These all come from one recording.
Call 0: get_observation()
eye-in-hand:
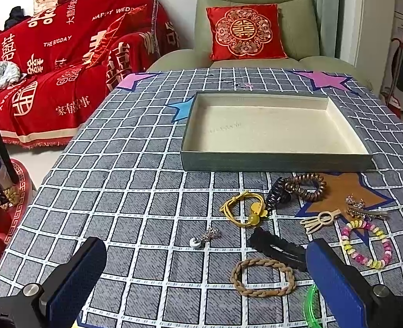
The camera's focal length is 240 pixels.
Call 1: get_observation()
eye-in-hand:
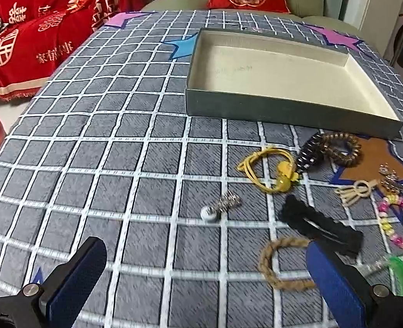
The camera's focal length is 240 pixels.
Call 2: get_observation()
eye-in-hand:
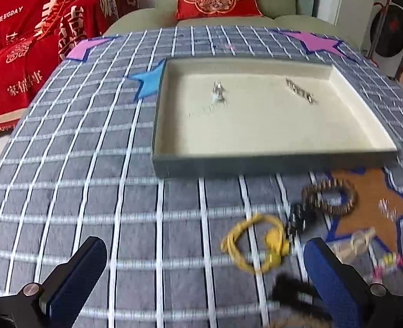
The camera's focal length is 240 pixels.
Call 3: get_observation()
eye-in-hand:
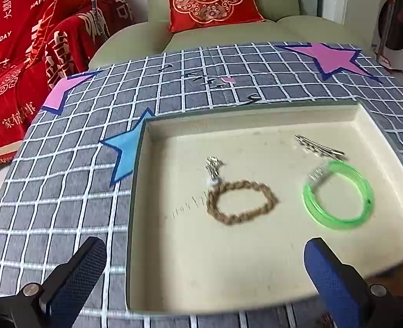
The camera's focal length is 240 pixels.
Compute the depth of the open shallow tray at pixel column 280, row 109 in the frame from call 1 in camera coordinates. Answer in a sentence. The camera is 9.5 inches from the open shallow tray at pixel column 280, row 109 in the frame from call 1.
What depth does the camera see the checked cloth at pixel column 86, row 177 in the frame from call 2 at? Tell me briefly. 9.2 inches from the camera.
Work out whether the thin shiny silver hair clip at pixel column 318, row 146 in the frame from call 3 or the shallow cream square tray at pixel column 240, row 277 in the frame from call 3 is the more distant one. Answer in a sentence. That would be the thin shiny silver hair clip.
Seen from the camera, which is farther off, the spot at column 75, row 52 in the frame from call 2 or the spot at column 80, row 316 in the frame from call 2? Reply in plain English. The spot at column 75, row 52 in the frame from call 2, I'd say.
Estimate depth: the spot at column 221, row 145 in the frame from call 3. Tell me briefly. Roughly 10.9 inches.
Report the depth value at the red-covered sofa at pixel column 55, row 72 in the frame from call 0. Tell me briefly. Estimated at 49.2 inches.
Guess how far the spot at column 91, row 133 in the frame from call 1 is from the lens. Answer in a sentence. I'd estimate 9.6 inches.
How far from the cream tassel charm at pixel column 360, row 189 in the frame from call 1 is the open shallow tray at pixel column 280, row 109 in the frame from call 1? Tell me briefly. ~4.7 inches
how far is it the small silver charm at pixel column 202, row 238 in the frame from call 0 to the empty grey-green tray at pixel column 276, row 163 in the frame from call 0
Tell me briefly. Around 5.8 inches.
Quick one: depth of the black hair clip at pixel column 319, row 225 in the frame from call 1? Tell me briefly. Depth: 7.0 inches.
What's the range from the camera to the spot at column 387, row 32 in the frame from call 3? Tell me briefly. 40.6 inches.
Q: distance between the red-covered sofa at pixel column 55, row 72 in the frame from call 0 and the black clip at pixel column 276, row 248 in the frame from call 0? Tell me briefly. 62.6 inches
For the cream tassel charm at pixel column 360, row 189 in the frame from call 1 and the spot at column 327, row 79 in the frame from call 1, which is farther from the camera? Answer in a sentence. The spot at column 327, row 79 in the frame from call 1 lies farther out.
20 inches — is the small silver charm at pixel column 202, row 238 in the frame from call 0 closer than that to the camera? Yep.
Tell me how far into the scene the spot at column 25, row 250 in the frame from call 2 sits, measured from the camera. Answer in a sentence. It's about 6.9 inches away.
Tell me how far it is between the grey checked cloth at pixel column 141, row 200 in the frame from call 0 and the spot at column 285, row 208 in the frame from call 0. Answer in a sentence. They're about 7.3 inches apart.
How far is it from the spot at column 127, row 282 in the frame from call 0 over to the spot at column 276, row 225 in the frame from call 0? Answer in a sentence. I'd say 6.9 inches.
